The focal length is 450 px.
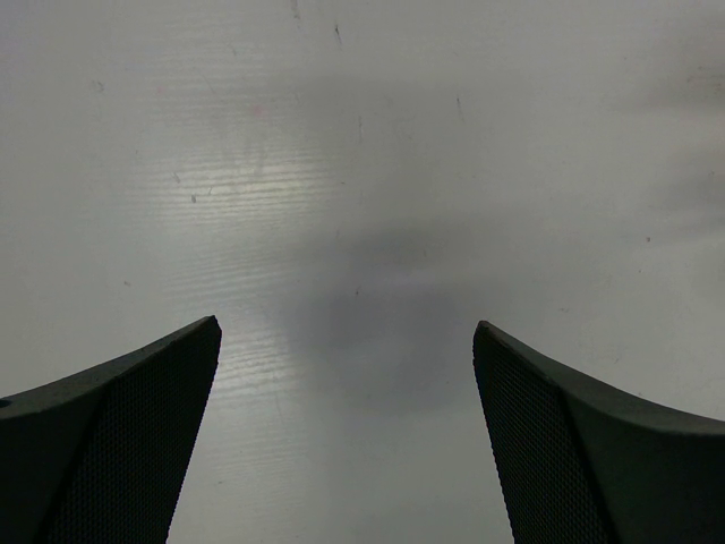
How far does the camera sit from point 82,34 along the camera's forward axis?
250mm

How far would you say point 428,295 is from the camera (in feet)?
0.957

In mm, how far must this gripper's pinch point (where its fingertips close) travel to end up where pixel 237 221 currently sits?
150

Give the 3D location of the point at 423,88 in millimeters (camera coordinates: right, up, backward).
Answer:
(39, 116, -275)

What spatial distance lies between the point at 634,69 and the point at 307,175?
227 mm

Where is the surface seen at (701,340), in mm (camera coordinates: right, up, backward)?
(248, -48, -319)

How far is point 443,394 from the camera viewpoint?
0.301 m

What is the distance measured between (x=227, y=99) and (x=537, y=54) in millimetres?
197

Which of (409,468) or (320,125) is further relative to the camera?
(409,468)

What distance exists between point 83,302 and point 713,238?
0.423m

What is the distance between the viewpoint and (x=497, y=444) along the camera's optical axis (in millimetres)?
121

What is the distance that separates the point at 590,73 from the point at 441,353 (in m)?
0.208

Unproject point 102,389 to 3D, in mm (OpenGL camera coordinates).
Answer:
(-50, -22, -85)

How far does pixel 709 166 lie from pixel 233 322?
1.113 ft

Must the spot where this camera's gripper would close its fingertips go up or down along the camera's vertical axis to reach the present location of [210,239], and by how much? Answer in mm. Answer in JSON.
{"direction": "up", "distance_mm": 39}

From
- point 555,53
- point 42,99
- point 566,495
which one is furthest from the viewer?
point 555,53

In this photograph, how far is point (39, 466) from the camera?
6.7cm

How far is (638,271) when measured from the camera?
307 millimetres

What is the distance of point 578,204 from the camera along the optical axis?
29.6 centimetres

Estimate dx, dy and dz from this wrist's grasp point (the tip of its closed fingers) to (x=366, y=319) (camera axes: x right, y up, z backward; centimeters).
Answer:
(1.0, -1.1, -14.0)

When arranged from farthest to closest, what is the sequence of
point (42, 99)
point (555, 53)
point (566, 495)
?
1. point (555, 53)
2. point (42, 99)
3. point (566, 495)

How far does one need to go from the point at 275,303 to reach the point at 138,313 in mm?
84

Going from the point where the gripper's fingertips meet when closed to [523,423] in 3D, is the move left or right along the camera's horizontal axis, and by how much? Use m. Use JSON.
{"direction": "right", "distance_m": 0.044}

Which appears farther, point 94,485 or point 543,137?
point 543,137

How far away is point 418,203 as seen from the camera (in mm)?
284

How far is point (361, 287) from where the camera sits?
0.286 meters

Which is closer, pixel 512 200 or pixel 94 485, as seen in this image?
pixel 94 485
